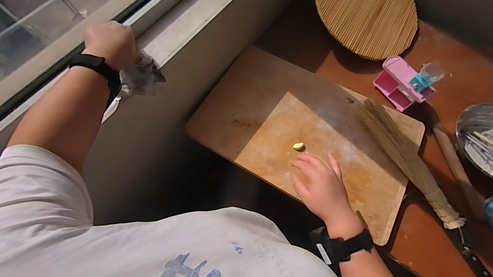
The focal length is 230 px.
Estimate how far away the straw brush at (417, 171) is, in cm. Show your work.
Edge pixels: (363, 102), (461, 226)
Actual size across the line of sight ≈ 41.2 cm
Apparent size = √((461 − 363)² + (226 − 102)²) = 158 px
Distance = focal length × actual size / apparent size = 230 × 41.2 / 158 = 60.0 cm
